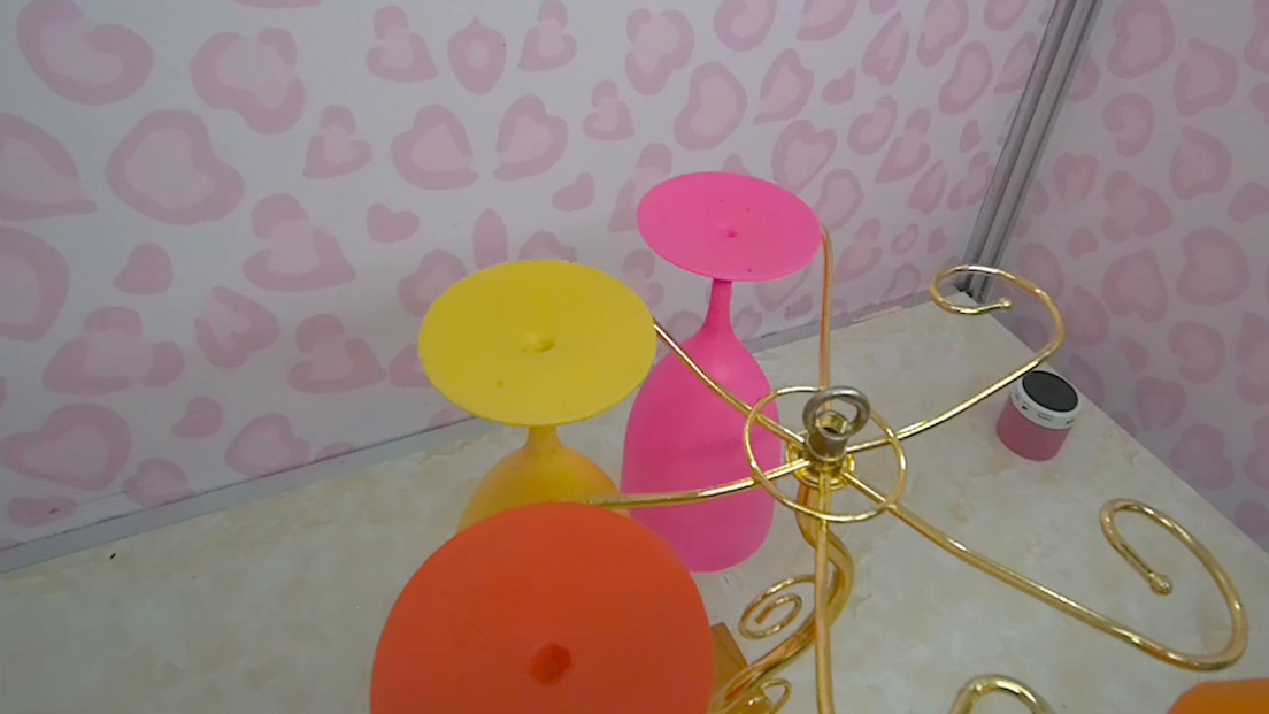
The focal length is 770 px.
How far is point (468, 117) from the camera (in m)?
0.56
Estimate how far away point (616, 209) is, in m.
0.67
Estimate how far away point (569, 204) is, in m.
0.65
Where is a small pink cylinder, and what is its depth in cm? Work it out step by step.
Location: (1037, 420)
Edges: (1018, 455), (1059, 375)
Span in pixels = sqrt((1059 - 1018)^2 + (455 - 375)^2) = 90 px
Actual span: about 8.1 cm
Depth = focal length * actual span / span in pixels = 770 * 8.1 / 90 = 69.3 cm
